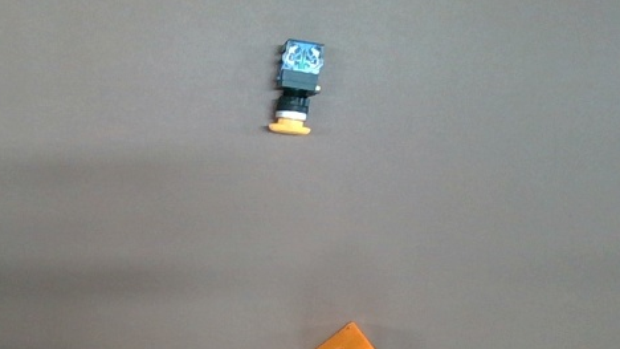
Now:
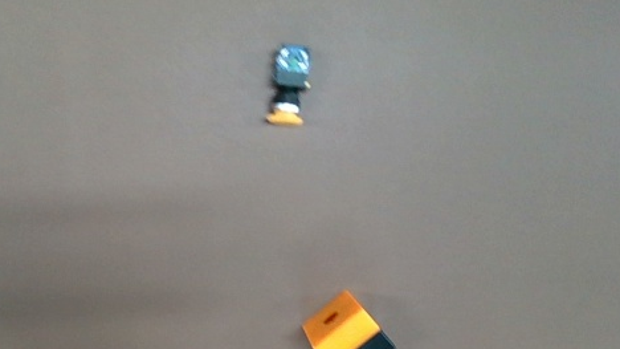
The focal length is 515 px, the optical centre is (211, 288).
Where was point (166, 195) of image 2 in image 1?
[148, 212]
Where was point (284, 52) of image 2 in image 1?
[290, 48]
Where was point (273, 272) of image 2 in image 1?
[270, 301]
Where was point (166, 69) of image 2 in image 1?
[149, 64]
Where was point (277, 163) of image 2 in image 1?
[279, 178]
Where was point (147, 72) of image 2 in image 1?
[127, 67]
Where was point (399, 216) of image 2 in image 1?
[416, 241]
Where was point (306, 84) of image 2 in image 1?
[316, 86]
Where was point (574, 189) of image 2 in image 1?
[613, 213]
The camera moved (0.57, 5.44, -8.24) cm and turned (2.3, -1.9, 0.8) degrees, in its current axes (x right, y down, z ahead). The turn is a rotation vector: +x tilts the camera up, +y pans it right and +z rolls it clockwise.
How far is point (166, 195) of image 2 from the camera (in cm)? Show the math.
In image 1: (148, 212)
Lens distortion: small
With the camera's turn undone = (148, 212) rotated by (-2.3, 1.9, -0.8) degrees = (165, 234)
Disparity in y = 234 − 195 = 39 px
Pixels from centre = 234 − 288 = -54 px
Depth = (focal length × move down − pixels from centre × move ahead) ÷ disparity = (515 × 5.44 − (-54) × (-8.24)) ÷ 39 = (2801.6 − 444.96) ÷ 39 = 2356.64 ÷ 39 = 60.4 cm
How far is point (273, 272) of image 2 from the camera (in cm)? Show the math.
In image 1: (270, 301)
Lens distortion: small
With the camera's turn undone = (270, 301) rotated by (-2.3, 1.9, -0.8) degrees = (288, 321)
Disparity in y = 321 − 272 = 49 px
Pixels from centre = 321 − 288 = 33 px
Depth = (focal length × move down − pixels from centre × move ahead) ÷ disparity = (515 × 5.44 − 33 × (-8.24)) ÷ 49 = (2801.6 − (-271.92)) ÷ 49 = 3073.52 ÷ 49 = 62.7 cm
